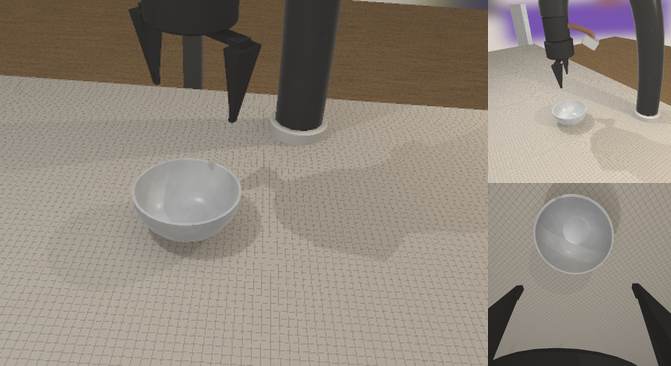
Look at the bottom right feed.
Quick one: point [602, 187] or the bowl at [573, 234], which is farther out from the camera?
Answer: bowl at [573, 234]
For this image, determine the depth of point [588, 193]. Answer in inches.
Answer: 9.3
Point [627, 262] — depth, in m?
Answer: 0.294
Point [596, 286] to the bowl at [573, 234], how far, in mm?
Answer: 126
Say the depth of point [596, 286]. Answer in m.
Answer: 0.329
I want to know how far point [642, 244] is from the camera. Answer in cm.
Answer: 27.3
